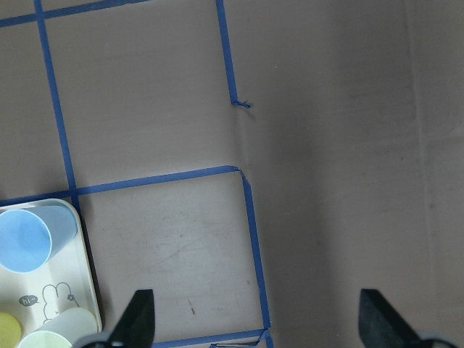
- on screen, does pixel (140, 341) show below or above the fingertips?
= below
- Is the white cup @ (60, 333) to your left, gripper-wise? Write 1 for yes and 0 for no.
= 1
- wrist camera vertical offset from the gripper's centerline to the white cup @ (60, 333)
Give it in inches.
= 6.3 down
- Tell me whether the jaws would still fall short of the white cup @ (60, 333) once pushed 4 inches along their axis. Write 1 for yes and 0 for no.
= 1
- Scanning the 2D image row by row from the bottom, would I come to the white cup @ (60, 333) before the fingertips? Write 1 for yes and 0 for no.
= 1
